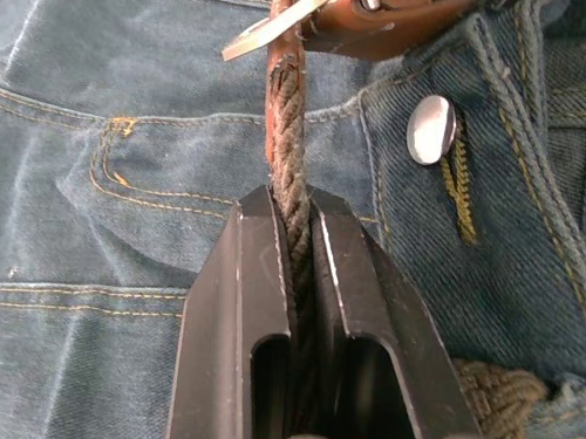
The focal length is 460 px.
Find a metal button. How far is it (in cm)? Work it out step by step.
Pixel: (431, 127)
Endpoints: (425, 165), (437, 96)
Apparent span = √((437 − 425)² + (165 − 96)²) = 70 px
Physical span ≈ 1.6 cm
Depth = focal length × physical span ÷ apparent span = 460 × 1.6 ÷ 70 = 10.5 cm
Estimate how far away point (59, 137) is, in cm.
22.1
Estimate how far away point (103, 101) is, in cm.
21.9
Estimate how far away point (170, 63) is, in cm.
20.8
